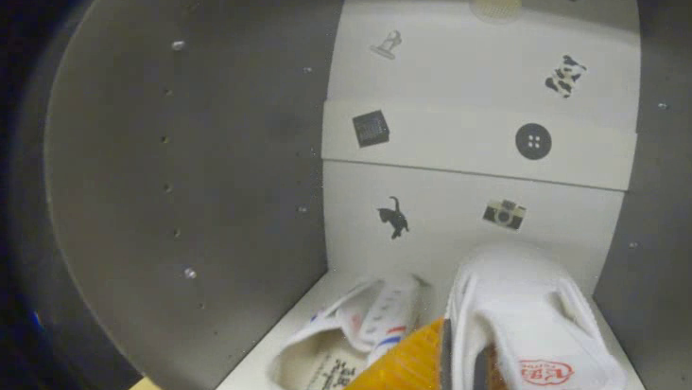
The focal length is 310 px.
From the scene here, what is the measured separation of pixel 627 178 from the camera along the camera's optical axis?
8.58 inches

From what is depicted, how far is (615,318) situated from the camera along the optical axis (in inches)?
7.90

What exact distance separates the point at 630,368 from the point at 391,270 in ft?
0.990

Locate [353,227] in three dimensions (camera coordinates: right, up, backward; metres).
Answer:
(0.008, -0.044, -0.363)

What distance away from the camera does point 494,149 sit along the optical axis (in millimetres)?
275

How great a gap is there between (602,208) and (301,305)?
0.356 metres

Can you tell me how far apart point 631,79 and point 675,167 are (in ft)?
0.431

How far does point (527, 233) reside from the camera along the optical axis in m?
0.282

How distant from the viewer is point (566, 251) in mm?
268

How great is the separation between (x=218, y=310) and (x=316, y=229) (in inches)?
6.83

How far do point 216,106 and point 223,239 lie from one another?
11.2 cm

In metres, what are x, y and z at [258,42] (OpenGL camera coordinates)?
(-0.088, 0.142, -0.220)

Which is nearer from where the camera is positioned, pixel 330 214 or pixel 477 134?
pixel 477 134

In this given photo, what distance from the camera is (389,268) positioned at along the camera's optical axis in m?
0.360

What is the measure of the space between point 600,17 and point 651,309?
1.177ft

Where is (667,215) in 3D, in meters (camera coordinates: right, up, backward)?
(0.261, -0.019, -0.145)

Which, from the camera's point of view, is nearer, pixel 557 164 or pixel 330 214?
pixel 557 164

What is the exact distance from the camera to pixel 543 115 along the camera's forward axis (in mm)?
247

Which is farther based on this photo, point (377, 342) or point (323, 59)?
point (323, 59)

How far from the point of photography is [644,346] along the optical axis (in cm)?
13.5

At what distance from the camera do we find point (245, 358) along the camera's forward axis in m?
0.224
